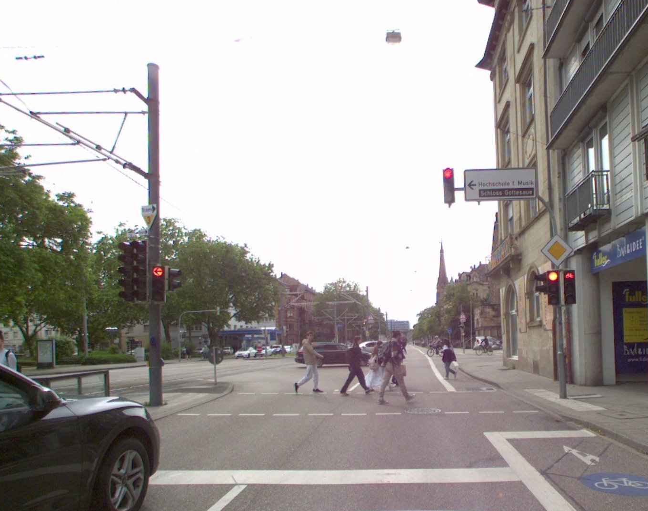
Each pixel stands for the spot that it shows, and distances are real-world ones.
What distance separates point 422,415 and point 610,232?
22.8ft

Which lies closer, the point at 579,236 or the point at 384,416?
the point at 384,416

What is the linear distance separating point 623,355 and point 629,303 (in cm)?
149

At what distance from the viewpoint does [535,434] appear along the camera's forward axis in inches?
245

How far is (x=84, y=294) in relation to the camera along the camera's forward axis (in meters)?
44.3

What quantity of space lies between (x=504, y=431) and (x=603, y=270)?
823 cm

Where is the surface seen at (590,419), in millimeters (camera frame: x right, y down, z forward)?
(4434, 2636, 6756)

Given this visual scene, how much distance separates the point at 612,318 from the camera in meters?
12.0

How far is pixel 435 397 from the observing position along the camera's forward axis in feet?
37.0

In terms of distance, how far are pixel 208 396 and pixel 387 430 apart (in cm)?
720

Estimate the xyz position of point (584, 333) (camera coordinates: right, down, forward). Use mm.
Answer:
(7477, 2128, 12011)

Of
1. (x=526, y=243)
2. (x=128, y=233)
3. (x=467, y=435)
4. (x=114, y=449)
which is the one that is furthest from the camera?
(x=526, y=243)

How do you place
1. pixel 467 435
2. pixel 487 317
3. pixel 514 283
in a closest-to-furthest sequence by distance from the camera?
pixel 467 435 < pixel 514 283 < pixel 487 317

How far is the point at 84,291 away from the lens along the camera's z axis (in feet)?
147

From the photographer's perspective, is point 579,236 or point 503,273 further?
point 503,273

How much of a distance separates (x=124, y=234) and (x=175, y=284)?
1.48m

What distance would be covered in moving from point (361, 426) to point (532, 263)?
38.0 ft

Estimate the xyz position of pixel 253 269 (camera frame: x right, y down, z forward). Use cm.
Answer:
(-1053, 265, 7735)

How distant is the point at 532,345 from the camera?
1616cm

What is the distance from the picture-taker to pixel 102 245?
79411 millimetres

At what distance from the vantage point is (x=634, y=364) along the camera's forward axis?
38.4 feet

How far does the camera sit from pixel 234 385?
1646cm

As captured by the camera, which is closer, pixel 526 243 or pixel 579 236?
pixel 579 236
